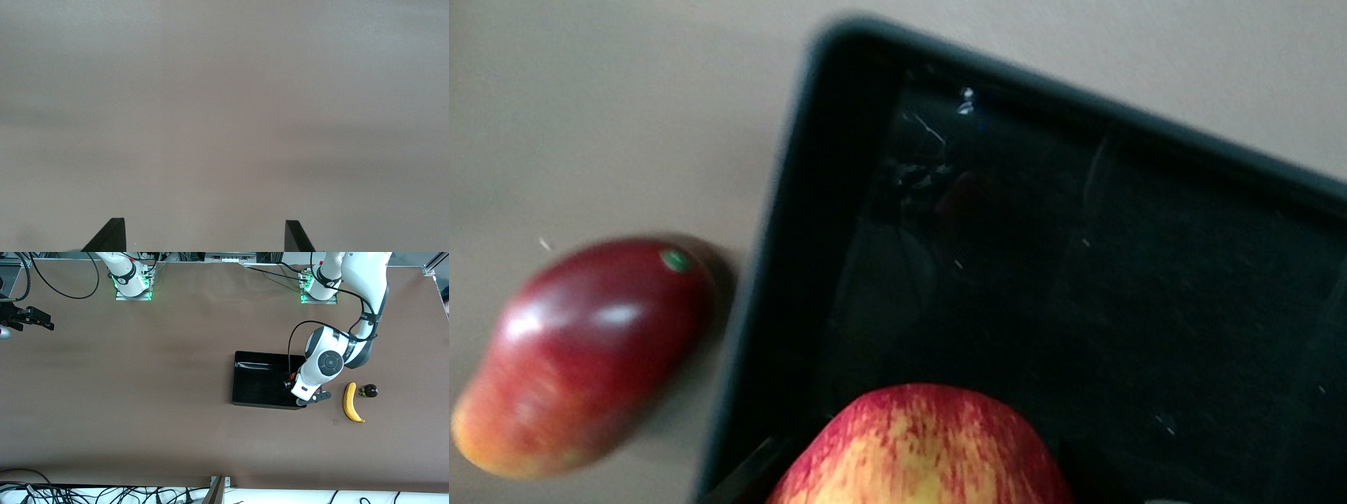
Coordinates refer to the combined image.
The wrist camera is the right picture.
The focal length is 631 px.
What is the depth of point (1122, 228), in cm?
25.1
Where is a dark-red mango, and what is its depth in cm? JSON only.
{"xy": [587, 347], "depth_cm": 21.4}
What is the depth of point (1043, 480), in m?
0.115
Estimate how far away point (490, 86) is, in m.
0.246
